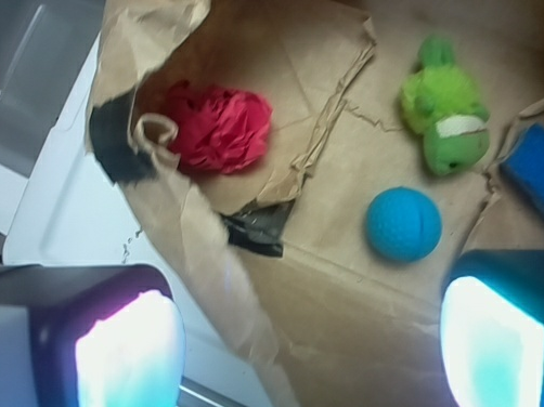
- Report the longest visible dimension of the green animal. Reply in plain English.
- It measures roughly 67 millimeters.
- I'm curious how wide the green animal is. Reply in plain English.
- Around 43 millimeters across.
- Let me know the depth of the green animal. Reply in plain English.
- Estimated at 193 millimeters.
